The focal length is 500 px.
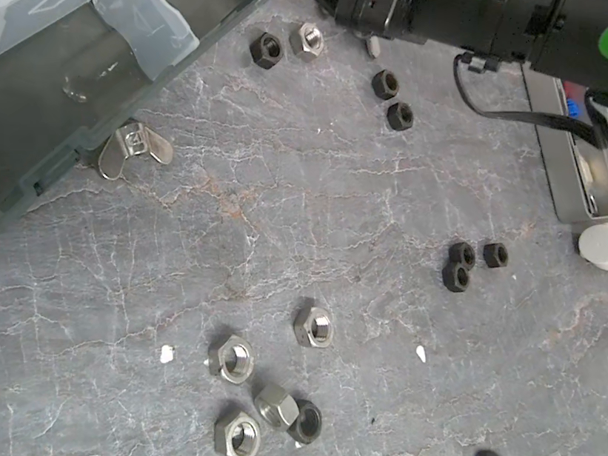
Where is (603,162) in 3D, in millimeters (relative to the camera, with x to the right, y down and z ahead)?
(345, -77, 661)

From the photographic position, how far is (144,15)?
252 mm

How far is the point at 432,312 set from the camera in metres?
0.436

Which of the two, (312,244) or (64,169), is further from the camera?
(312,244)

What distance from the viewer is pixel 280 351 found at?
32.6cm

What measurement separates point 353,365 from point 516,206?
28.2cm

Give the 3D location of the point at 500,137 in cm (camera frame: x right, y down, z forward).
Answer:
(19.8, -9.2, 56.2)

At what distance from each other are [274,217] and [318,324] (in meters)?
0.072

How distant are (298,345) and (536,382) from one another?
28.7 centimetres

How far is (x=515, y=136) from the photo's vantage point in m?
0.584

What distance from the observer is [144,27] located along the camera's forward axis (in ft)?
0.847

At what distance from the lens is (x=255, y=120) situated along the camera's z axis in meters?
0.343

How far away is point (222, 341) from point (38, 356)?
106 millimetres

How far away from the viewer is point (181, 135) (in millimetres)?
301

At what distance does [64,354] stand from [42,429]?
0.033m

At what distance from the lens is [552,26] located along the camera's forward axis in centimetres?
21.8

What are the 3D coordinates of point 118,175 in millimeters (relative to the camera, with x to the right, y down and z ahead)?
(-106, -28, 268)

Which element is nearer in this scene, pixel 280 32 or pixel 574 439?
pixel 280 32

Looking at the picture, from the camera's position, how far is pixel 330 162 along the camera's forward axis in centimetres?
38.5

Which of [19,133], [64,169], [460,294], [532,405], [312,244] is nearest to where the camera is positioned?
[64,169]

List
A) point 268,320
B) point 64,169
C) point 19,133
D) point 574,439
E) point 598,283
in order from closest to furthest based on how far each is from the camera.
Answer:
point 64,169, point 19,133, point 268,320, point 574,439, point 598,283

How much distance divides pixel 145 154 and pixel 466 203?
1.060 feet

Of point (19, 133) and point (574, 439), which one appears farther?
point (574, 439)
